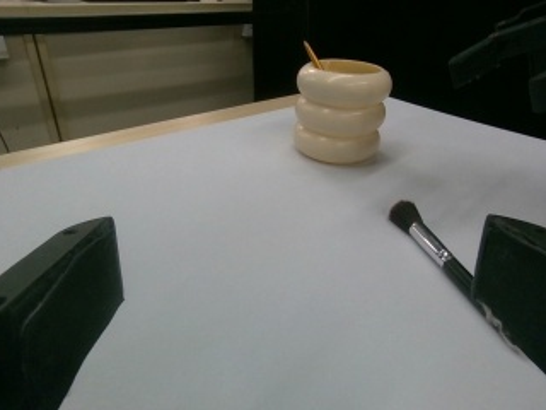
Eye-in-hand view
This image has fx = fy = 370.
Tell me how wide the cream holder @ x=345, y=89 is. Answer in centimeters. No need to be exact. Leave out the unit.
10
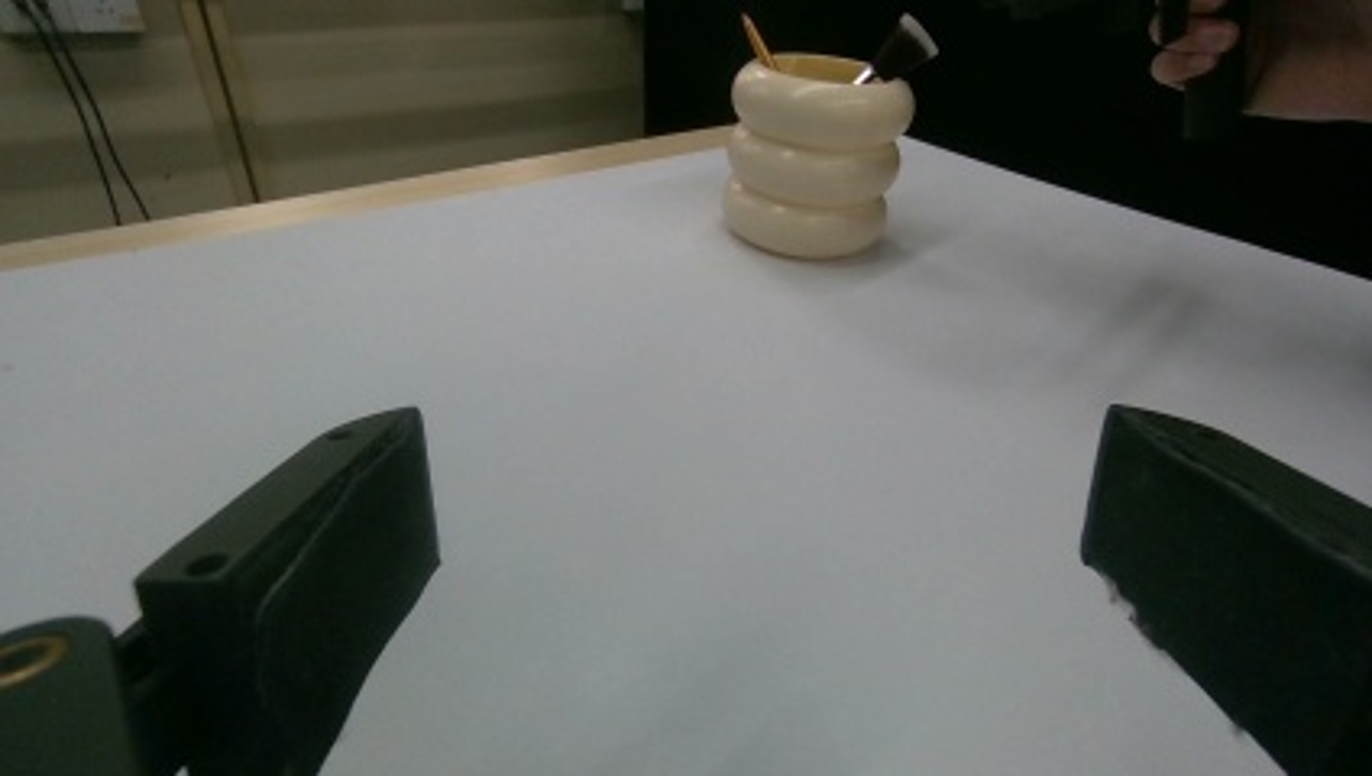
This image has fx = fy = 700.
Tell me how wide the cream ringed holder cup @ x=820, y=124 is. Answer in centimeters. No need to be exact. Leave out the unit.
10
